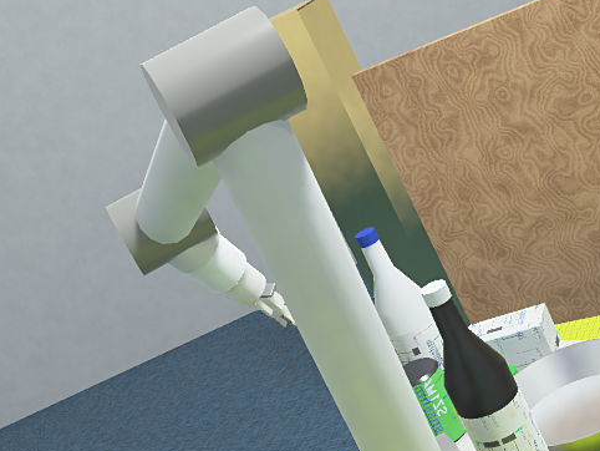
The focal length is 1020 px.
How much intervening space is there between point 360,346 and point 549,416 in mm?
487

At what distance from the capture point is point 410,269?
274.5 cm

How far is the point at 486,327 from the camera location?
1.545m

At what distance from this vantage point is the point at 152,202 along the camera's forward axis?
1.151 m

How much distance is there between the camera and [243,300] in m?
1.413

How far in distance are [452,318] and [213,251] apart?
1.191 feet

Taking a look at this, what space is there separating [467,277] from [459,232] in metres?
0.093

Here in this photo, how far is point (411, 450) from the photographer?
1028 mm

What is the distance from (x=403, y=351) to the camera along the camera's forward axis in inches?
57.30

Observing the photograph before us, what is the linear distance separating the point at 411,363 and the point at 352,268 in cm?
51.7

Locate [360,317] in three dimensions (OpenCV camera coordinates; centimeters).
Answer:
(5.7, 8.7, 96.3)

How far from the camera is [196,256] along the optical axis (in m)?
1.325

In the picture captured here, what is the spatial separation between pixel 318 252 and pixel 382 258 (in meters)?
0.521

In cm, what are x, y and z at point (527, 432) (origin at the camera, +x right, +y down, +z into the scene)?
(25.6, 23.4, 114.0)

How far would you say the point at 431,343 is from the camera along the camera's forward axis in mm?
1447

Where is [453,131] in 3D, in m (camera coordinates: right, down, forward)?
(0.266, -0.163, 1.753)

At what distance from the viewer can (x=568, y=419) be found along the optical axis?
1321 millimetres
